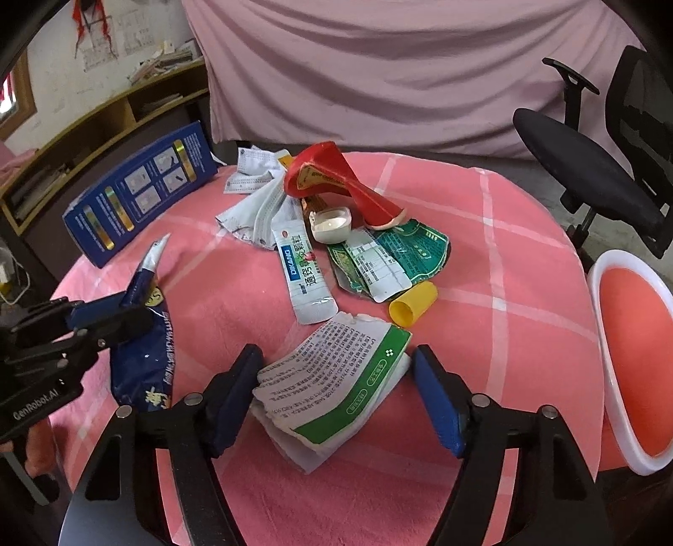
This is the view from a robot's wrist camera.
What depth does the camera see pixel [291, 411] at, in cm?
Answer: approximately 9.1cm
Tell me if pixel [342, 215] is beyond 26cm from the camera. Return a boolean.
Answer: false
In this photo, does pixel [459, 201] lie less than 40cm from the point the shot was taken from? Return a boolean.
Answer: true
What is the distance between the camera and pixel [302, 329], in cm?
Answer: approximately 13.5cm
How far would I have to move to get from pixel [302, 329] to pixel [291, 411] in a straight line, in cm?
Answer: approximately 5.1cm
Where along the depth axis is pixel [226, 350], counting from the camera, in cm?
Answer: approximately 12.7cm
